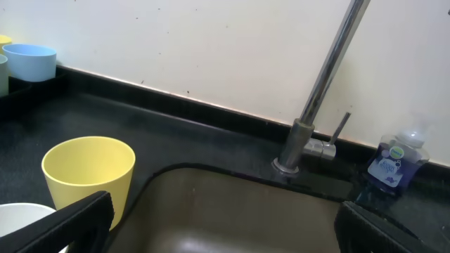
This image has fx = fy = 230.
### How far is the yellow cup located at x=88, y=164 laterally from where the fingertips are?
15.9 cm to the left

### Quick one: fingertip distance to the faucet located at x=300, y=145?
31.3 cm

### Ignoring left-right and up-down, how far ahead of the fingers along the approach axis is the yellow cup located at x=88, y=164?
13.7 cm

